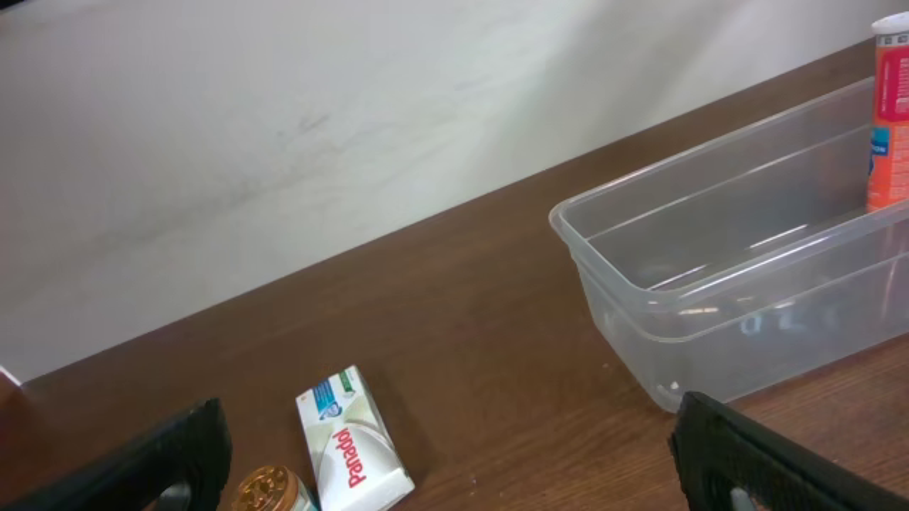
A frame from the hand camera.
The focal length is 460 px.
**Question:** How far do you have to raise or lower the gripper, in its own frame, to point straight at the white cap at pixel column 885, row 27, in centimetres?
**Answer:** up 7.5

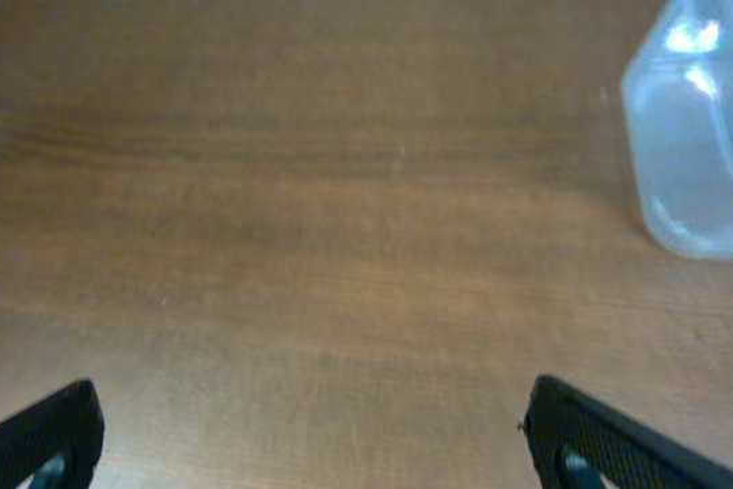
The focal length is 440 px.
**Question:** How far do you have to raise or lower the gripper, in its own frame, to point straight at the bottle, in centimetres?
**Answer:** up 4.8

